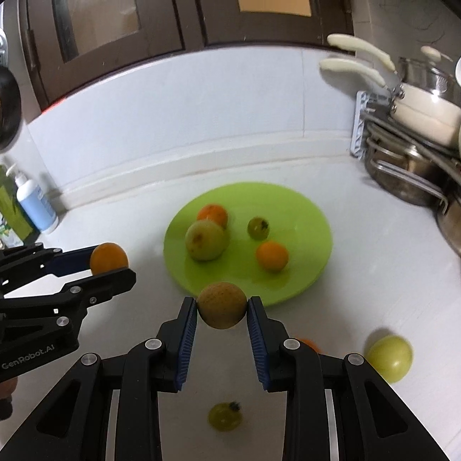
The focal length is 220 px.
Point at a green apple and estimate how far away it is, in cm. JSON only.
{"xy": [205, 237], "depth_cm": 24.3}
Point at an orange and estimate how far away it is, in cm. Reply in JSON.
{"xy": [107, 256], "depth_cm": 14.1}
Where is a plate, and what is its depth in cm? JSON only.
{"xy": [298, 225], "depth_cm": 28.8}
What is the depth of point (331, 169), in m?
0.39
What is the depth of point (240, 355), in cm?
19.4
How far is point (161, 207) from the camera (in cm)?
37.6
